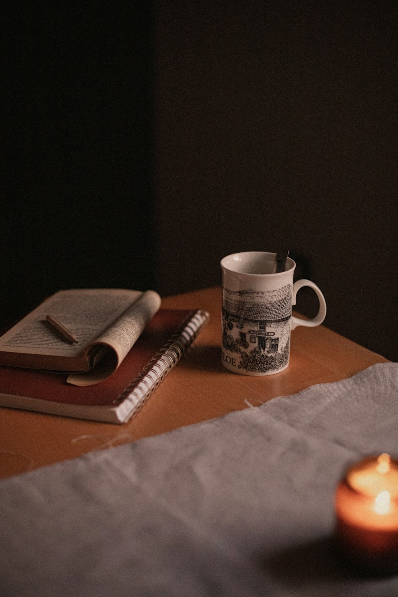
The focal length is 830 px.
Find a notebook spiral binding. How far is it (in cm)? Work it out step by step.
Location: (164, 360)
Edge pixels: (130, 401), (204, 311)
Apparent span = sqrt((204 - 130)**2 + (401 - 311)**2) = 117 px
Actual span ~ 10.8 cm
Depth = focal length * actual span / apparent span = 830 * 10.8 / 117 = 76.6 cm
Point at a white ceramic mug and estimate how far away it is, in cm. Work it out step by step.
Location: (260, 313)
Edge pixels: (256, 375), (262, 252)
Apparent span = sqrt((262 - 256)**2 + (375 - 252)**2) = 123 px
Actual span ~ 11.3 cm
Depth = focal length * actual span / apparent span = 830 * 11.3 / 123 = 76.3 cm
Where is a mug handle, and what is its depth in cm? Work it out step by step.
Location: (321, 305)
Edge pixels: (306, 280), (311, 327)
Apparent span = sqrt((311 - 306)**2 + (327 - 280)**2) = 47 px
Actual span ~ 4.6 cm
Depth = focal length * actual span / apparent span = 830 * 4.6 / 47 = 81.2 cm
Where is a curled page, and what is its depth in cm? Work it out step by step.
Location: (118, 340)
Edge pixels: (80, 384), (156, 292)
Apparent span = sqrt((156 - 80)**2 + (384 - 292)**2) = 119 px
Actual span ~ 11.0 cm
Depth = focal length * actual span / apparent span = 830 * 11.0 / 119 = 76.7 cm
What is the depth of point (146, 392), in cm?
72.7
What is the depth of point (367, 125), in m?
0.968
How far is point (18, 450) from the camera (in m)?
0.664
